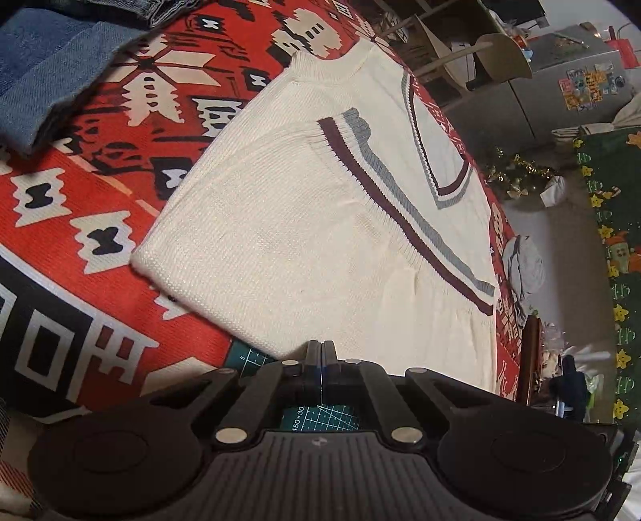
more distant of the point at x=383, y=83 / the point at x=105, y=195: The point at x=383, y=83
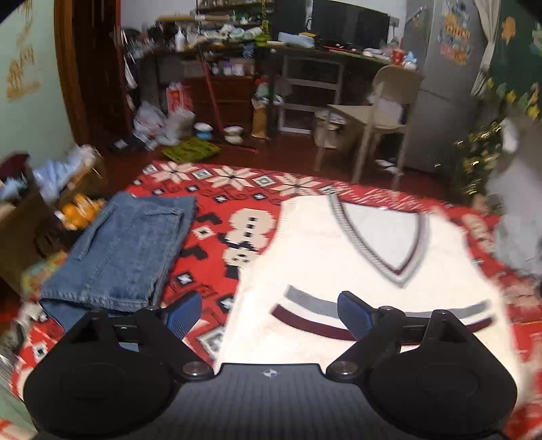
more distant of the point at x=209, y=329 / the point at x=162, y=95: The point at x=162, y=95
